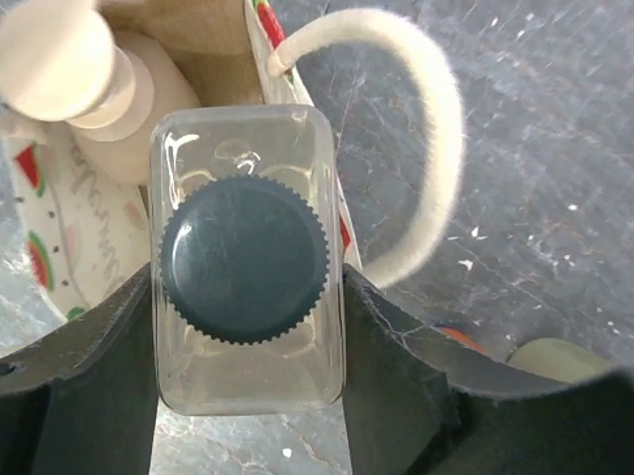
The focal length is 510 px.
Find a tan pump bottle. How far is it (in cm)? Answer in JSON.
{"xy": [60, 52], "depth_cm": 18.9}
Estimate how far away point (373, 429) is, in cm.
9.1
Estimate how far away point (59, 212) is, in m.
0.277
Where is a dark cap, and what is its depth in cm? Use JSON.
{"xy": [246, 259], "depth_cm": 11.4}
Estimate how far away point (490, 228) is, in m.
0.387
